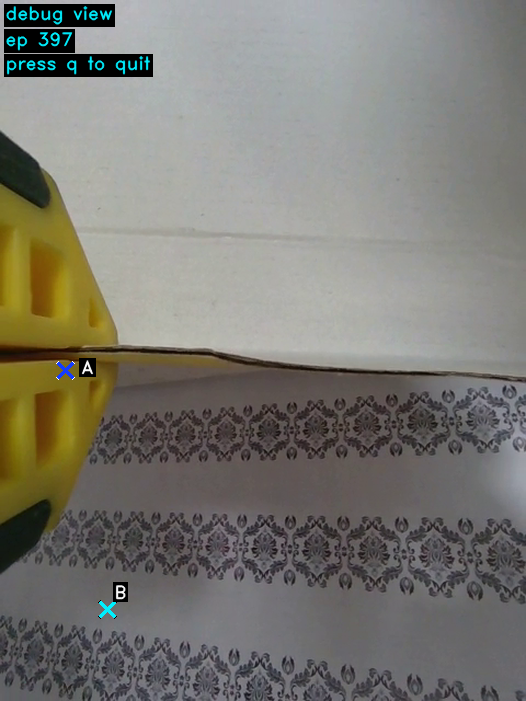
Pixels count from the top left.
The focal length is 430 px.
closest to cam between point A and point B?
Going with point A.

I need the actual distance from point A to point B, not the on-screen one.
It's about 566 mm.

